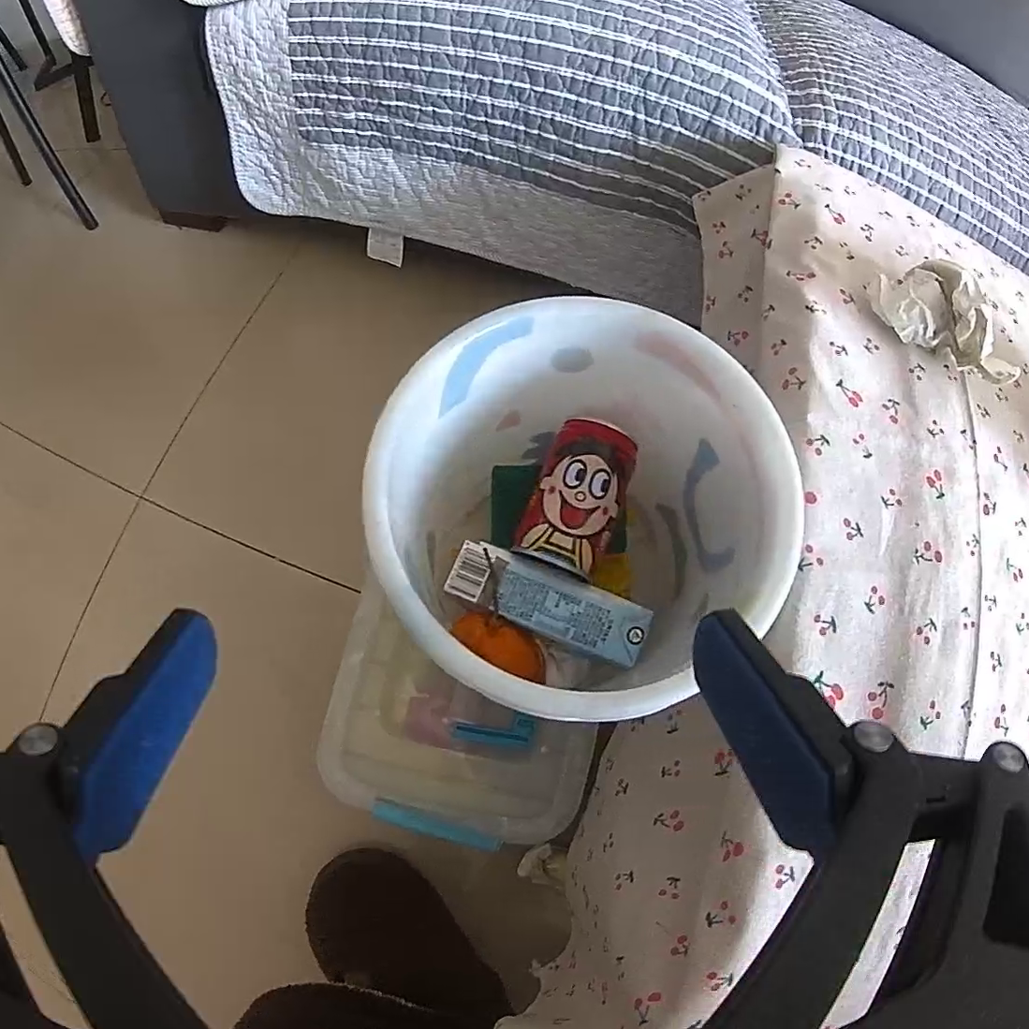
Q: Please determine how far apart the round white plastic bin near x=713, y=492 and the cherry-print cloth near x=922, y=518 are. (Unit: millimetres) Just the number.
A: 117
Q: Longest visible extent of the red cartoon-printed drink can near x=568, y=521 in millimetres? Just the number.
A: 85
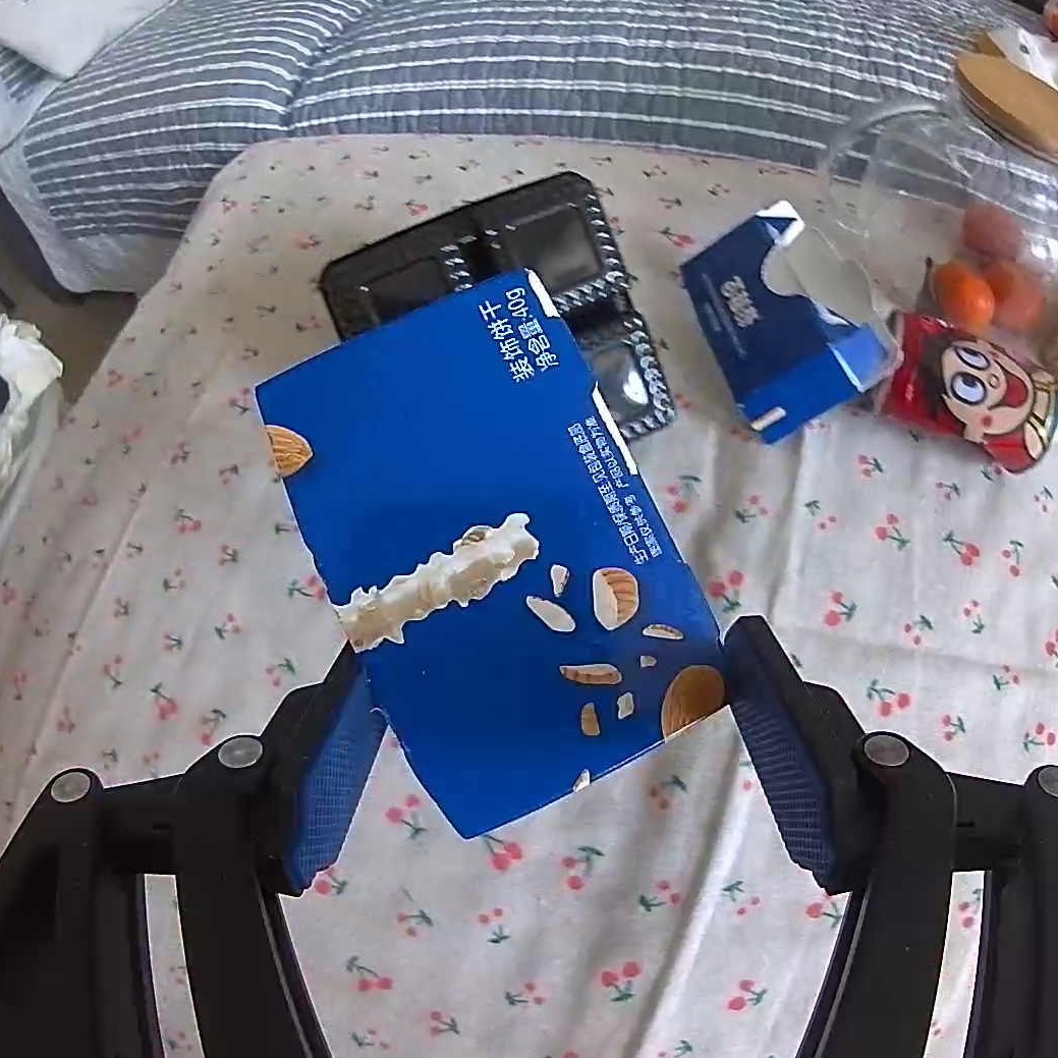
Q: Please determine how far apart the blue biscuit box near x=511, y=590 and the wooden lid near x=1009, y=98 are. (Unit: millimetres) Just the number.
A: 299
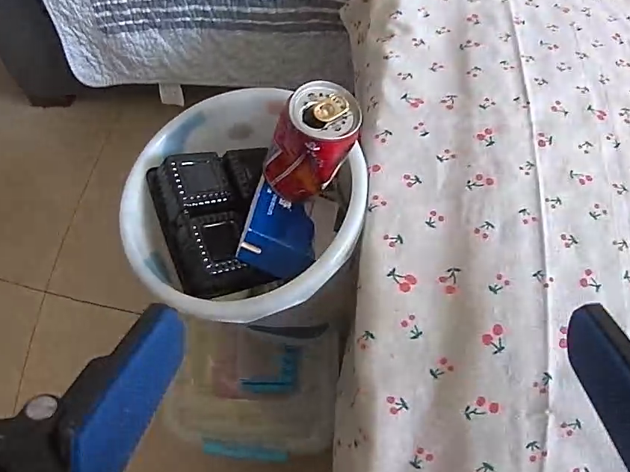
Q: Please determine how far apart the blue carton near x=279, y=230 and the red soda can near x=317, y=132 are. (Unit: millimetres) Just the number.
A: 79
